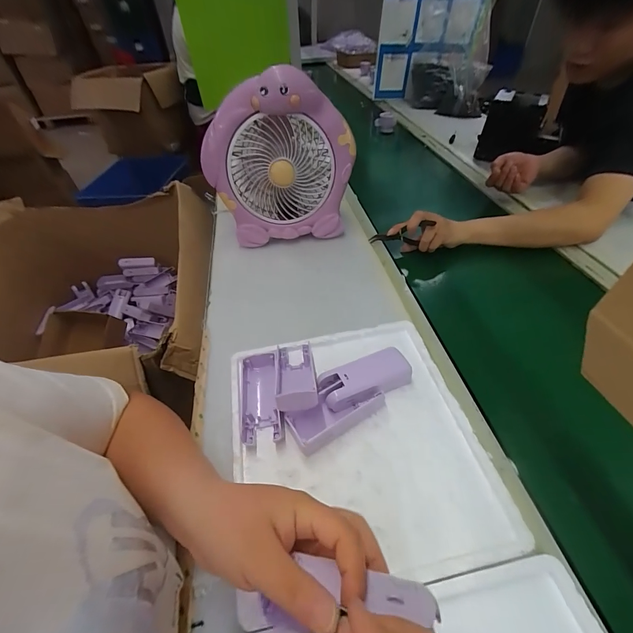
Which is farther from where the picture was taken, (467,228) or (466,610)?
(467,228)

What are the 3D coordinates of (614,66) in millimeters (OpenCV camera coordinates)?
(557, -469, 604)

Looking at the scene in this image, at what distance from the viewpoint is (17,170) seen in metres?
1.781

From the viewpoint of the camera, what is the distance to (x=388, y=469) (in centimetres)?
32.3

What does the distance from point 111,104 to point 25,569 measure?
2757mm

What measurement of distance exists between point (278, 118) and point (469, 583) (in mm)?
644

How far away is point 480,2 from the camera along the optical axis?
1066 millimetres

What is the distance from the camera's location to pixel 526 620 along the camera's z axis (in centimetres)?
24.3

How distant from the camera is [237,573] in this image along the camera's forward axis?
0.194m

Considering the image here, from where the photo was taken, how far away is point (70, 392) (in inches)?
11.30

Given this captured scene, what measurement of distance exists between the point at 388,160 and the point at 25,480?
59.10 inches

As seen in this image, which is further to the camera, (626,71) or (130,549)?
(626,71)

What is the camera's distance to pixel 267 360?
1.391 ft

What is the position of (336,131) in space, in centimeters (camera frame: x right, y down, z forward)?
(3.4, -31.1, 54.3)

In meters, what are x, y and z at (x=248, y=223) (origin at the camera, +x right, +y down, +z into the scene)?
(-0.132, -0.180, 0.623)

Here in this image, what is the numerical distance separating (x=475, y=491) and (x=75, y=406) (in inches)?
14.51

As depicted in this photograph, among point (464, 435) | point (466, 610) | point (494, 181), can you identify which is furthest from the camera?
point (494, 181)

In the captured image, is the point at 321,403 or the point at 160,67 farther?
the point at 160,67

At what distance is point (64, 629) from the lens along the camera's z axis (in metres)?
0.168

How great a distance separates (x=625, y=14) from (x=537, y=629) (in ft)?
2.825

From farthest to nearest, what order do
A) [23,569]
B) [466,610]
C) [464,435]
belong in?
[464,435], [466,610], [23,569]

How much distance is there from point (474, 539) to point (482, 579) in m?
0.027

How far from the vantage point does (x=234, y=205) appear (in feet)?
1.983
